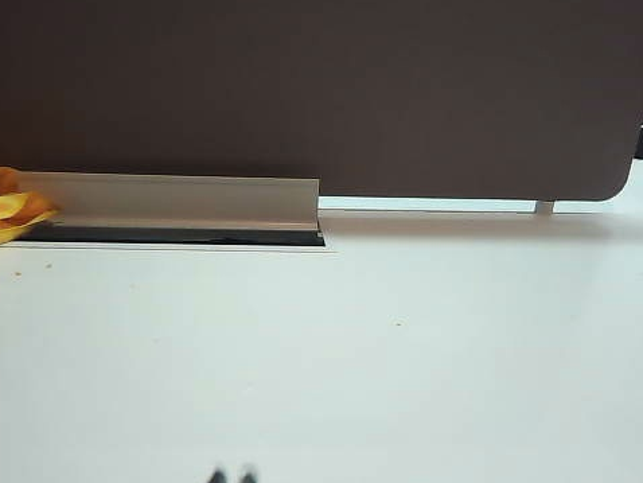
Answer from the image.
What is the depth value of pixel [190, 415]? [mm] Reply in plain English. Estimated at 398 millimeters.
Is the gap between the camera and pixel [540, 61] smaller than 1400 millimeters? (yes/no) Yes
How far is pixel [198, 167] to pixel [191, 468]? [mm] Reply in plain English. Around 488 millimeters, point to point.
